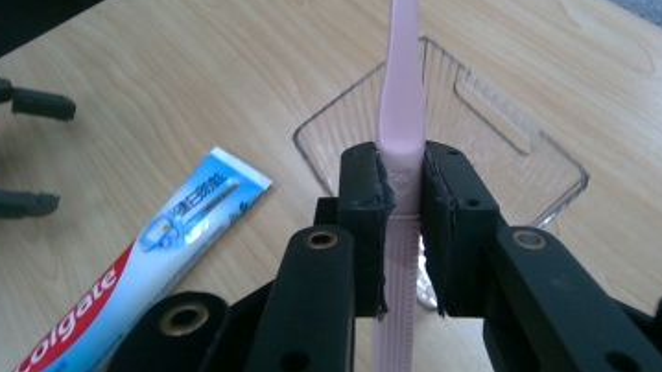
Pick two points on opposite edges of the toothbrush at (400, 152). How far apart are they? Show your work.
Physical span ≈ 1.0 cm
Opposite edges: (378, 152), (422, 153)
Span in the image = sqrt((422 - 378)^2 + (153 - 152)^2) = 44 px
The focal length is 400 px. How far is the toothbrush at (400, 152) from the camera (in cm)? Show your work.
Depth = focal length * physical span / span in the image = 400 * 1.0 / 44 = 9.1 cm
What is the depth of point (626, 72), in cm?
32.8
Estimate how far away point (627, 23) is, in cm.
35.2
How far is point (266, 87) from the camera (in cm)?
35.4
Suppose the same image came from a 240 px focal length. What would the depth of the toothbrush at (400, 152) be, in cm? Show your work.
Depth = focal length * physical span / span in the image = 240 * 1.0 / 44 = 5.5 cm
